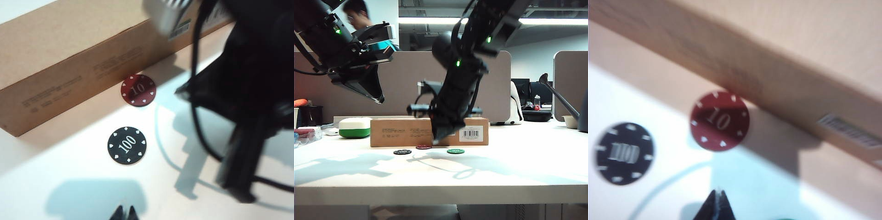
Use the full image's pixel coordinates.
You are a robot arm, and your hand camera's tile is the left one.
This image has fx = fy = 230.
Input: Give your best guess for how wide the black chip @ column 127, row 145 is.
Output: approximately 3.8 cm
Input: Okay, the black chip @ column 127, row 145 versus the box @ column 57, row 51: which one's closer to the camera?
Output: the box
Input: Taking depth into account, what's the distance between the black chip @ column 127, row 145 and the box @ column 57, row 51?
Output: approximately 10.3 cm
